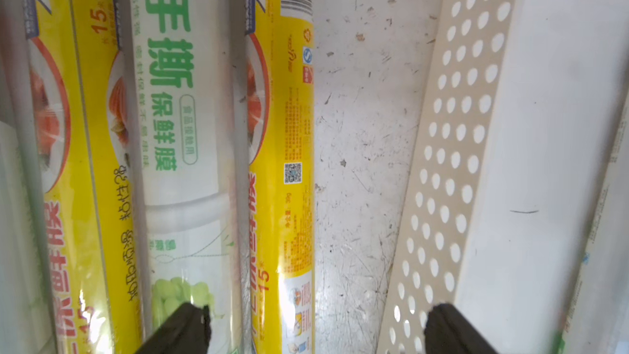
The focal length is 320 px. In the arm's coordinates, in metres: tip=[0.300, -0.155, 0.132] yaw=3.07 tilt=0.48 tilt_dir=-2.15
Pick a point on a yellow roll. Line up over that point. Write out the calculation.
Yellow roll: pixel (281, 100)
Where the gripper would land: (280, 226)
Error right in the picture ≈ 0.001 m
Error up in the picture ≈ 0.065 m
Picture right, in the arm's axes = (cos(yaw), sin(yaw)) = (cos(3.07), sin(3.07)) = (-0.997, 0.072)
Picture up, in the arm's axes = (-sin(yaw), cos(yaw)) = (-0.072, -0.997)
Move = error right × picture right + error up × picture up = 0.001 × (-0.997, 0.072) + 0.065 × (-0.072, -0.997) = (-0.006, -0.065) m
Goal = tip + move = (0.300, -0.155) + (-0.006, -0.065) = (0.294, -0.220) m
Distance to move = √((-0.006)² + (-0.065)²) = 0.065 m
Lined up already (within 0.02 m)? 0.065 ≥ 0.02, so no
